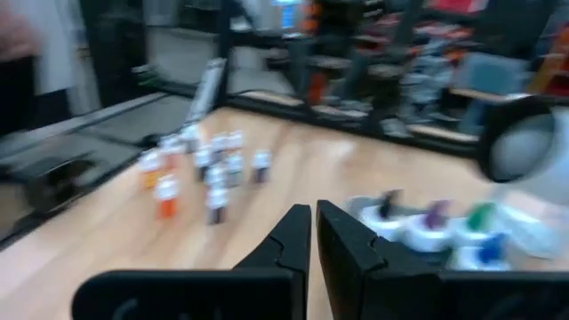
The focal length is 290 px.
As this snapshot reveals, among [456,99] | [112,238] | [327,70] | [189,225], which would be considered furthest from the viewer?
[456,99]

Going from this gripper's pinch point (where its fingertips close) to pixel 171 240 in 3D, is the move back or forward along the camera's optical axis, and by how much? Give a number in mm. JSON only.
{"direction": "forward", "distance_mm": 188}

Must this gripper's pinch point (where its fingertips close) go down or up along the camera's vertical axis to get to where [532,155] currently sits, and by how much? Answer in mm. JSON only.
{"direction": "up", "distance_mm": 26}

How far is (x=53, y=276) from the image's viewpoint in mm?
242

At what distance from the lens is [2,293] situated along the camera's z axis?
0.224 meters

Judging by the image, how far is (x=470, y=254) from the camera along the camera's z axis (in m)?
0.196

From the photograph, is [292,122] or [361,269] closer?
[361,269]

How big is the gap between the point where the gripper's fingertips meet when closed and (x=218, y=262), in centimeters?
20.4

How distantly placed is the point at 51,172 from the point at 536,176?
50.2 centimetres

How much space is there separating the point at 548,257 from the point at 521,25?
317.6cm

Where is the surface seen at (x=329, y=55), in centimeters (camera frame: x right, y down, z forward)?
(5.4, -13.1, 35.6)

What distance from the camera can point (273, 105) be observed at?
27.36 inches

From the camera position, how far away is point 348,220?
8.6cm

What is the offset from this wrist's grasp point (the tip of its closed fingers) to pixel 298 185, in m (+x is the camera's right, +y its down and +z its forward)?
(0.007, 0.017, 0.318)

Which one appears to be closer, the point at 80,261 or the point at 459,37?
the point at 80,261

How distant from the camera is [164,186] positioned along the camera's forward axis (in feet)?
1.021

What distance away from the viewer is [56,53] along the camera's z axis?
1903mm

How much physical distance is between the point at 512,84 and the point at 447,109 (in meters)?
0.416

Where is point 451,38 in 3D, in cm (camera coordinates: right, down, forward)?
(110.0, -81.8, 190.1)

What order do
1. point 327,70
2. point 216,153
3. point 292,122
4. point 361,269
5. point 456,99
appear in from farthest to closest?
point 456,99 > point 292,122 > point 216,153 > point 327,70 > point 361,269

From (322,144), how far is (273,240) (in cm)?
51.3

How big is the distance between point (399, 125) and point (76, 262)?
24.53 inches

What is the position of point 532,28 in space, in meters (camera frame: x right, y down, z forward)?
(2.238, -1.202, 2.587)

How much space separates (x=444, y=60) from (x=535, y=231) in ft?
6.286

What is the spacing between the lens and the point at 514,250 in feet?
1.199

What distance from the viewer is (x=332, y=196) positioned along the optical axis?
0.415 meters
